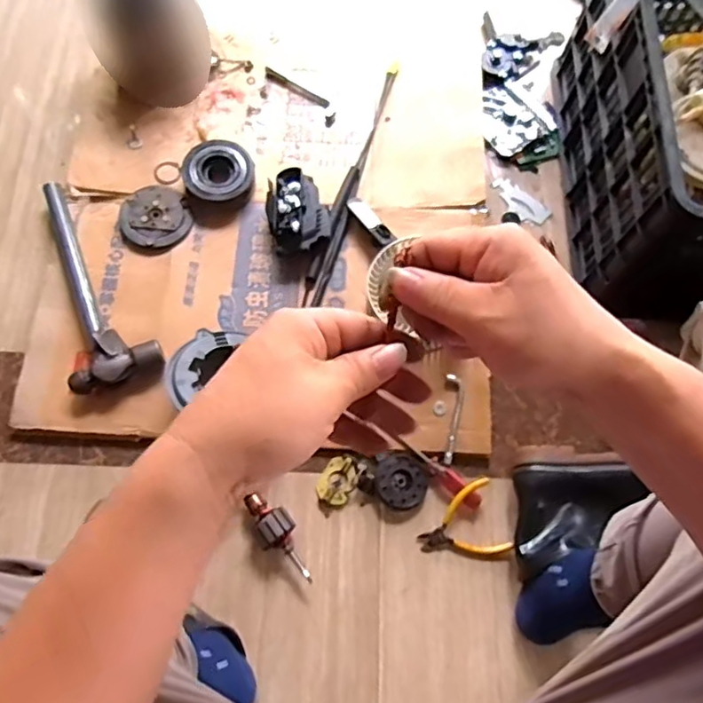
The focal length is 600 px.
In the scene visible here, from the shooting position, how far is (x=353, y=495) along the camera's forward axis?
0.783 m

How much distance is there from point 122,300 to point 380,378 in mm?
648

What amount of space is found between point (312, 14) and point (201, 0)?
0.208 m

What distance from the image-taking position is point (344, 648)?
729 millimetres

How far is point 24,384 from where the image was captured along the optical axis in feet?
2.673

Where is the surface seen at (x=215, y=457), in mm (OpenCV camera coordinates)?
(-60, 47, 268)

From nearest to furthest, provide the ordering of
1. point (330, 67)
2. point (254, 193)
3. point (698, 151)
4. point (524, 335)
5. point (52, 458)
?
1. point (524, 335)
2. point (698, 151)
3. point (52, 458)
4. point (254, 193)
5. point (330, 67)

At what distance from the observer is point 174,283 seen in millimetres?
874

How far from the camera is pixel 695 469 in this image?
295mm

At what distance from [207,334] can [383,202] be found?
1.115ft

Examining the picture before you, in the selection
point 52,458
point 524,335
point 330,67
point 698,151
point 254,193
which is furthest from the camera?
point 330,67

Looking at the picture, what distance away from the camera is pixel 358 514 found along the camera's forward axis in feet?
2.558

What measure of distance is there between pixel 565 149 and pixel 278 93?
1.579 ft

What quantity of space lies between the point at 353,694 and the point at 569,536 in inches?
12.37

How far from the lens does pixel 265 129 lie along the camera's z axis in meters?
0.974

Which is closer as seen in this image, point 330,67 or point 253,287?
point 253,287

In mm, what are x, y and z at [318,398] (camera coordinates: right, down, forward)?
(-16, 22, 288)

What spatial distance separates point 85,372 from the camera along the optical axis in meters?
0.790

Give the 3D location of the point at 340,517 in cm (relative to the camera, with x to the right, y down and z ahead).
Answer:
(-1.4, 21.4, 77.8)

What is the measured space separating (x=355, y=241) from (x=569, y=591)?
533 millimetres

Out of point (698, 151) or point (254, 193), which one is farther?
point (254, 193)

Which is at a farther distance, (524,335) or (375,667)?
(375,667)

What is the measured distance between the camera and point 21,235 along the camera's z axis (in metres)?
0.913
